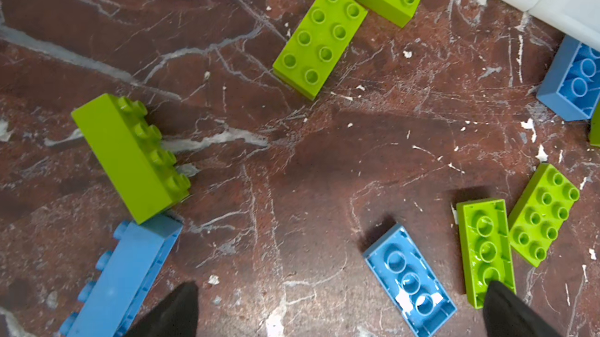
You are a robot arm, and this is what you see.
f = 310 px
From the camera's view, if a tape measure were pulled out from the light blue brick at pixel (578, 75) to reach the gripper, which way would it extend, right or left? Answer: Left
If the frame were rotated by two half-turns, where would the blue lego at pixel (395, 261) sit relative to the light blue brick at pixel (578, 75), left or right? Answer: Left
